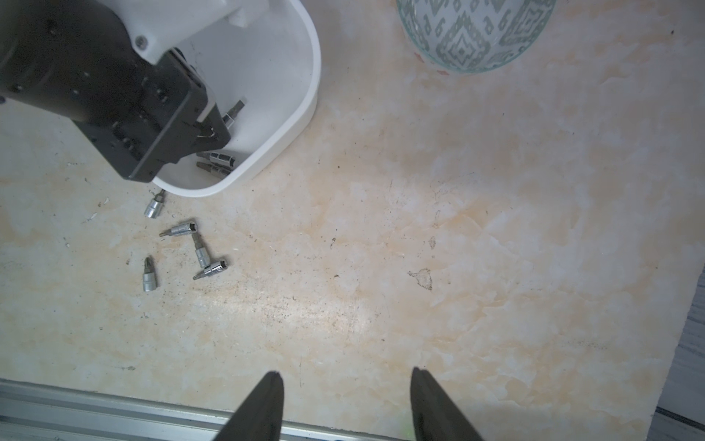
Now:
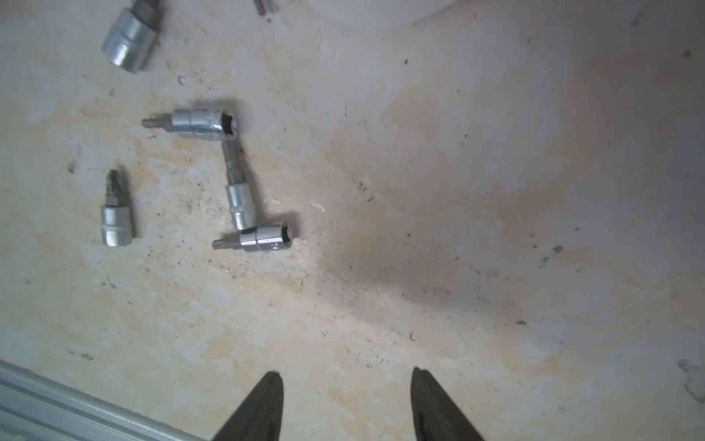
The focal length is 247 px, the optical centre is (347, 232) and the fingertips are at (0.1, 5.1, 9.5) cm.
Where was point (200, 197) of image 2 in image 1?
[185, 259]
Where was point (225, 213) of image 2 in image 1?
[197, 263]
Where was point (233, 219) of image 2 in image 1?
[200, 264]
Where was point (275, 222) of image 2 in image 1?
[218, 260]
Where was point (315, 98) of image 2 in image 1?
[224, 209]
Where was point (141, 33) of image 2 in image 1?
[157, 205]
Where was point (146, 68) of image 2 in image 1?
[159, 215]
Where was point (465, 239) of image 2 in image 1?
[298, 245]
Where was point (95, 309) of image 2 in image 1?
[137, 334]
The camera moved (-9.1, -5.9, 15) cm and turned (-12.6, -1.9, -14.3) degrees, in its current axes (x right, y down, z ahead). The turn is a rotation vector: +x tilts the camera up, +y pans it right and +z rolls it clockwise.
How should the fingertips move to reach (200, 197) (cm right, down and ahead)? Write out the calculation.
In image 1: (185, 259)
Lens distortion: small, but non-square pixels can throw off triangulation
Depth by eye ≈ 11.5 cm
Right of the camera = (x − centre x) × depth ÷ focal length = (200 − 347) × 11.5 ÷ 247 = -6.8 cm
Down from the camera = (y − centre y) × depth ÷ focal length = (197 − 232) × 11.5 ÷ 247 = -1.6 cm
Offset = (right, down, depth) − fingertips = (-6.8, -1.6, 11.5) − (0.1, 5.1, 9.5) = (-6.9, -6.7, 2.0) cm
Would the fingertips close on that exact spot? no
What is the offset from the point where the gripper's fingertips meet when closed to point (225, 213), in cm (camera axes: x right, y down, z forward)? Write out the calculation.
In image 1: (197, 263)
Lens distortion: small, but non-square pixels can throw off triangulation
Depth by eye ≈ 11.6 cm
Right of the camera = (x − centre x) × depth ÷ focal length = (225 − 347) × 11.6 ÷ 247 = -5.7 cm
Down from the camera = (y − centre y) × depth ÷ focal length = (213 − 232) × 11.6 ÷ 247 = -0.9 cm
Offset = (right, down, depth) − fingertips = (-5.7, -0.9, 11.6) − (0.1, 5.1, 9.5) = (-5.8, -6.0, 2.1) cm
Would the fingertips close on that exact spot? no
